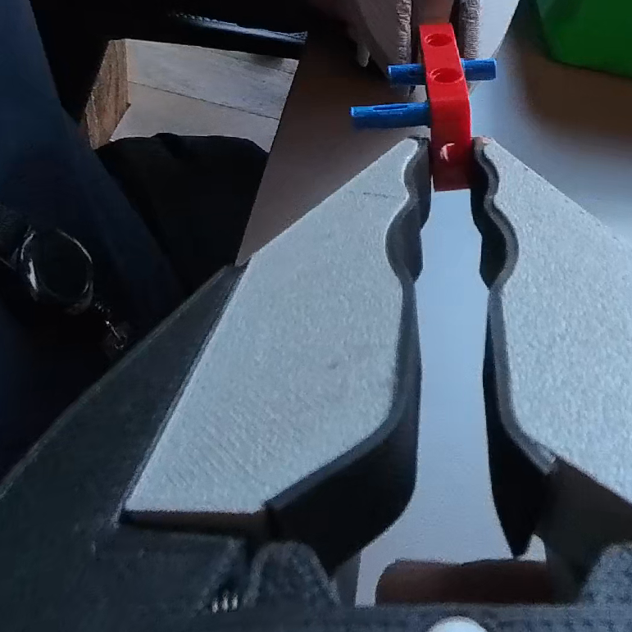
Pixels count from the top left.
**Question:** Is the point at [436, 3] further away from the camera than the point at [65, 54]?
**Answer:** no

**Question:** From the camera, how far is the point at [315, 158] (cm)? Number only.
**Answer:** 25.5

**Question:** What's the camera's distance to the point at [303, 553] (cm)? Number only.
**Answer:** 6.6

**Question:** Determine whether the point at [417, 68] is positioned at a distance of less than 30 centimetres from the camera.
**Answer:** yes

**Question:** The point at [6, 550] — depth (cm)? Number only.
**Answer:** 7.2

